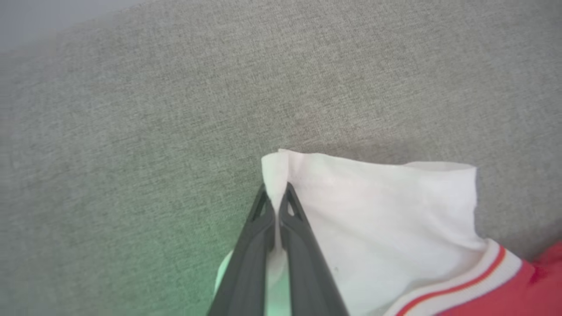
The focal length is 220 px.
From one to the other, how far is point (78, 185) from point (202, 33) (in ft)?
0.361

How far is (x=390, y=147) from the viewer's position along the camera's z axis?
0.125 m

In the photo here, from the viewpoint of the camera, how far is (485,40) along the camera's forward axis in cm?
13.2

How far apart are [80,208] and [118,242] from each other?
0.029 meters

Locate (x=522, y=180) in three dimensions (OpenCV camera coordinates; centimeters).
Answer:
(14.3, 1.6, 12.2)

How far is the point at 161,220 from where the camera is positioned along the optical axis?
11.3 centimetres

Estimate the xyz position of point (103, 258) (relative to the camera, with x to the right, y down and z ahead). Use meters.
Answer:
(-0.093, 0.055, 0.111)

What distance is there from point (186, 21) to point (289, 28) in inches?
2.44

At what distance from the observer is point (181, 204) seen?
11.4 centimetres

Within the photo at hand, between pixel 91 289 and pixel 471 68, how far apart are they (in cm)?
25.2

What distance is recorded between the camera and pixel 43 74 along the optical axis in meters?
0.121

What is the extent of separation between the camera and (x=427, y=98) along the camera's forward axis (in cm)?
12.6

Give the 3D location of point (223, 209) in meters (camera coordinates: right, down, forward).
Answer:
(-0.030, 0.030, 0.115)

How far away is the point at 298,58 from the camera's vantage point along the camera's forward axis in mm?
127

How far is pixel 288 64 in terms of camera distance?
0.127 metres

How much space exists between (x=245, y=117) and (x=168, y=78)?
0.164ft

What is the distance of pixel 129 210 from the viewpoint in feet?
0.371

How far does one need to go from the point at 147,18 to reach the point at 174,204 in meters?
0.114
